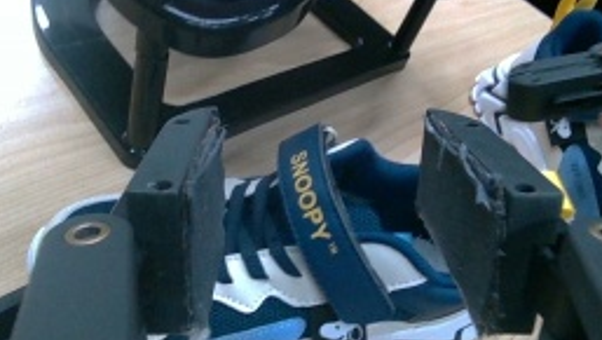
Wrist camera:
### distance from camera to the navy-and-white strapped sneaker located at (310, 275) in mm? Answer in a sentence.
The distance between the lens and the navy-and-white strapped sneaker located at (310, 275) is 194 millimetres.

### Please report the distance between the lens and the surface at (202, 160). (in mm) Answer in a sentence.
In camera coordinates, the surface at (202, 160) has a depth of 94 millimetres.

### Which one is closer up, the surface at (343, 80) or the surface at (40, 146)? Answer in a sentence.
In this photo, of the surface at (343, 80) and the surface at (40, 146), the one closer to the camera is the surface at (40, 146).

